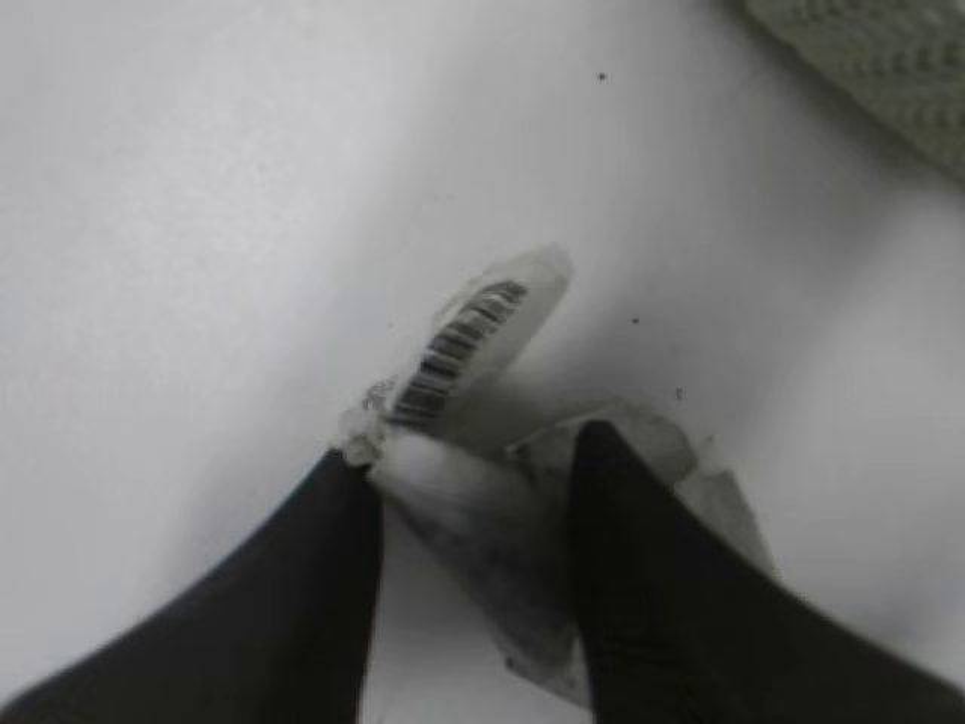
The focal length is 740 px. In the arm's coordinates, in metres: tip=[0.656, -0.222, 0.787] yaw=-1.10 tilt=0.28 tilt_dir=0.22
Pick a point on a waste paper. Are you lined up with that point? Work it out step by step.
Waste paper: pixel (483, 340)
Going straight down, the gripper lands at: (478, 489)
Error right in the image: about 0.000 m
Error up in the image: about 0.027 m
Image right, in the arm's axes = (cos(yaw), sin(yaw)) = (cos(-1.10), sin(-1.10)) = (0.454, -0.891)
Image up, in the arm's axes = (-sin(yaw), cos(yaw)) = (0.891, 0.454)
Move = error right * image right + error up * image up = 0.000 * (0.454, -0.891) + 0.027 * (0.891, 0.454) = (0.024, 0.012) m
Target = tip + move = (0.656, -0.222) + (0.024, 0.012) = (0.680, -0.210) m
Length of the move = sqrt(0.024^2 + 0.012^2) = 0.027 m
Lined up (within 0.02 m)? 0.027 >= 0.02, so no
